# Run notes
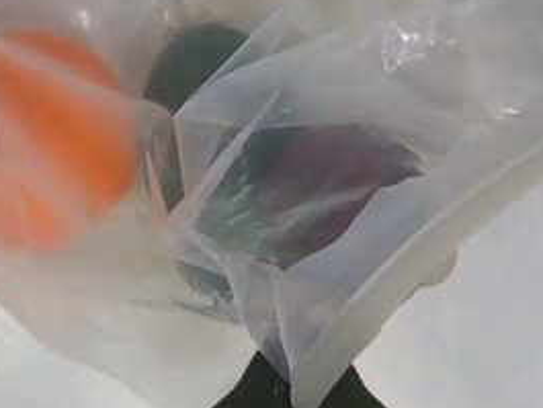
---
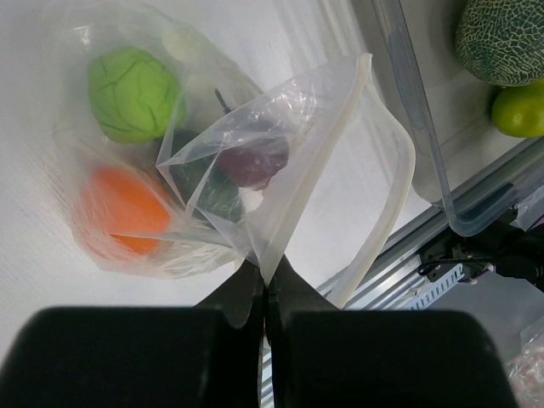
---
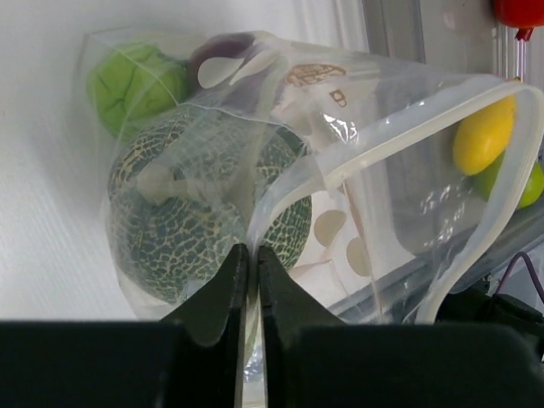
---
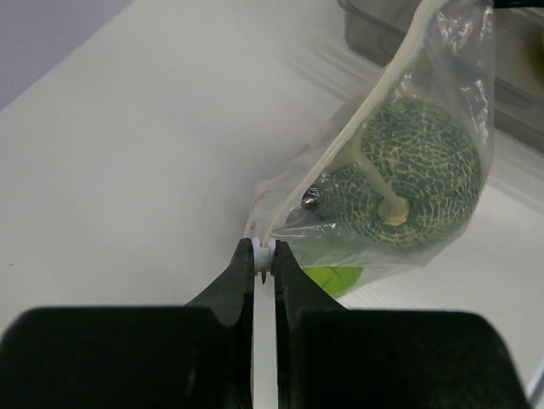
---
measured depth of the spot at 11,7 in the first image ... 31 centimetres
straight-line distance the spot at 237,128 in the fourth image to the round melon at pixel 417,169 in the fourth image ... 27 centimetres
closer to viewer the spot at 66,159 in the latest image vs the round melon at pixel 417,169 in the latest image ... The round melon at pixel 417,169 in the latest image
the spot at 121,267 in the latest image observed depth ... 38 centimetres
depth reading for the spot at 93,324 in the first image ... 35 centimetres
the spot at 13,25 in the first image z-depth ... 31 centimetres
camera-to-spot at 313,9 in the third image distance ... 36 centimetres
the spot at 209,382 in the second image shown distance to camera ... 4 centimetres
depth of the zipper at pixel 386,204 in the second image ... 44 centimetres
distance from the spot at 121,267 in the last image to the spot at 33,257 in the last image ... 11 centimetres
